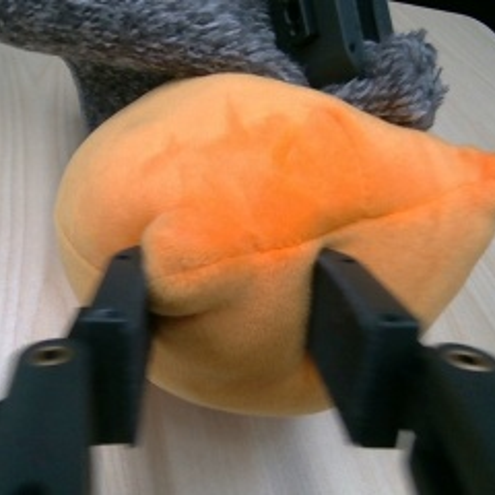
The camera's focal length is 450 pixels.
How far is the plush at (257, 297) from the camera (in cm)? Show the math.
Actual size ≈ 7.4 cm
Edges: (220, 409), (324, 96)
Size in the image = √((324 − 220)² + (409 − 96)²) = 330 px
Depth = focal length × actual size / size in the image = 450 × 7.4 / 330 = 10.1 cm
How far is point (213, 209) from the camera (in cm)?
9.3
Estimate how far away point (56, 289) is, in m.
0.186
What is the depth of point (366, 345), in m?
0.071
